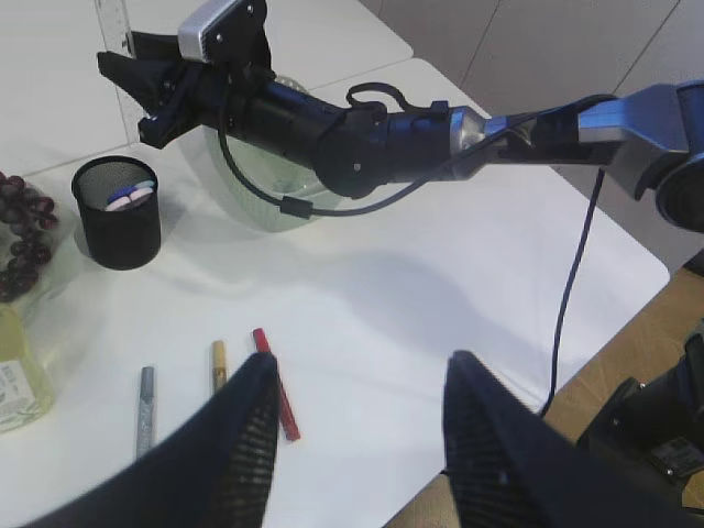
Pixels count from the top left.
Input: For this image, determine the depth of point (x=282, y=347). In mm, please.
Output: Around 615 millimeters.
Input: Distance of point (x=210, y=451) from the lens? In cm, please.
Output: 7.9 centimeters from the camera.
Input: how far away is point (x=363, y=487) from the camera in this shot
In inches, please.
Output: I'd estimate 21.4 inches.
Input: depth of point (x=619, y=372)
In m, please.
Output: Roughly 1.737 meters from the viewpoint.
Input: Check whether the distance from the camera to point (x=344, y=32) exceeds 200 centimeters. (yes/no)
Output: No.
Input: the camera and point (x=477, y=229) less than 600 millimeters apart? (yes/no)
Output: No.
